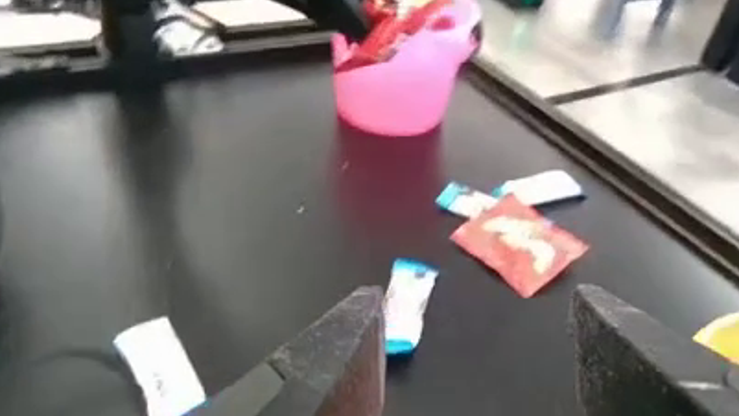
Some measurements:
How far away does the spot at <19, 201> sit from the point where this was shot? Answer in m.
Around 0.480 m.
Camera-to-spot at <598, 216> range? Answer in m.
It's roughly 0.532 m from the lens.
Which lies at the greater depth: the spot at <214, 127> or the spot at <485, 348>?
My answer is the spot at <214, 127>.
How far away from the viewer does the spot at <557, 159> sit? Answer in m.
About 0.605 m.
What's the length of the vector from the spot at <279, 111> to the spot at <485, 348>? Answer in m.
My estimate is 0.341 m.
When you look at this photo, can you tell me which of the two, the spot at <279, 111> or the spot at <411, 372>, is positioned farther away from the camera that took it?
The spot at <279, 111> is deeper.
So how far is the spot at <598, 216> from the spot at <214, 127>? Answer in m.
Close to 0.370 m.
